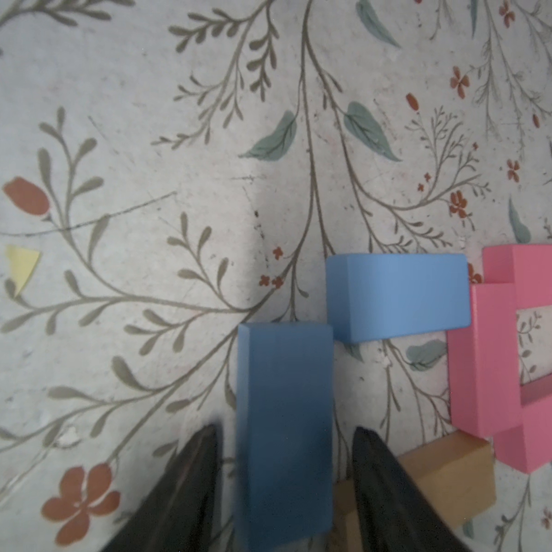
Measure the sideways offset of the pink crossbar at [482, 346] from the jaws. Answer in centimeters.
8.2 cm right.

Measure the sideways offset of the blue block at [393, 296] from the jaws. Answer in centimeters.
3.7 cm right.

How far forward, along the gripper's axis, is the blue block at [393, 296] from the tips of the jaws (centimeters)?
3.5 cm.

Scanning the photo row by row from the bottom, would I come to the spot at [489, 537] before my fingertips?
Yes.

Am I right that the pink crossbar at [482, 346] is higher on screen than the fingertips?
Yes.

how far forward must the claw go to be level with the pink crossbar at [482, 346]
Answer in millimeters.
43 mm.

